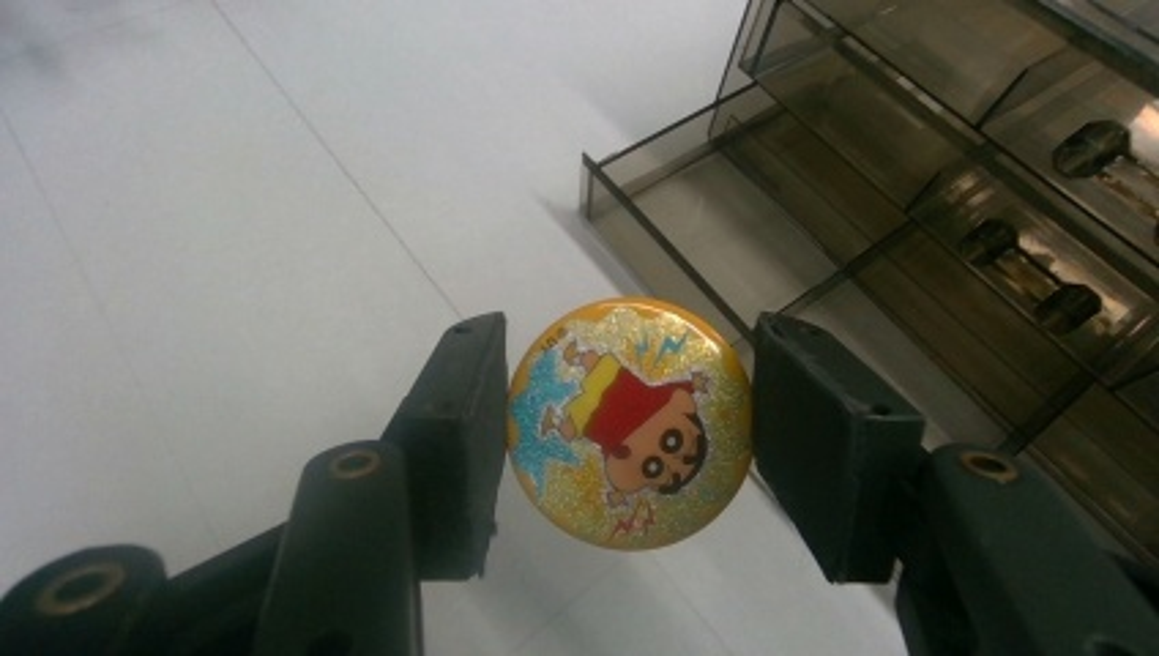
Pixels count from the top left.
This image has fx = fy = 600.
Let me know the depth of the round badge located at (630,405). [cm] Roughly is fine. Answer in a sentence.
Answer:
The round badge located at (630,405) appears at a camera distance of 9 cm.
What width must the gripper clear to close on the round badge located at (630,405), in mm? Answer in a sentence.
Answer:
To grasp the round badge located at (630,405), the gripper must open about 36 mm.
